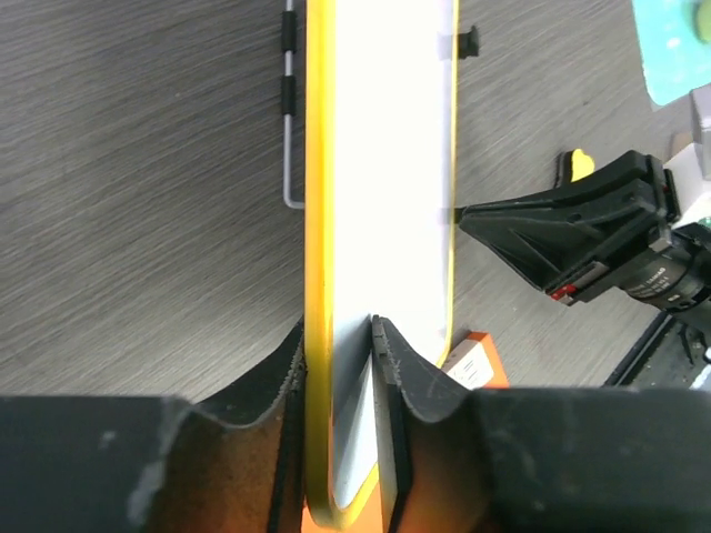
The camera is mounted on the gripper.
fingers to the board located at (384,166) forward along the tool axis	0.051 meters.
sideways alignment to the board located at (384,166)	Right by 0.014 meters.
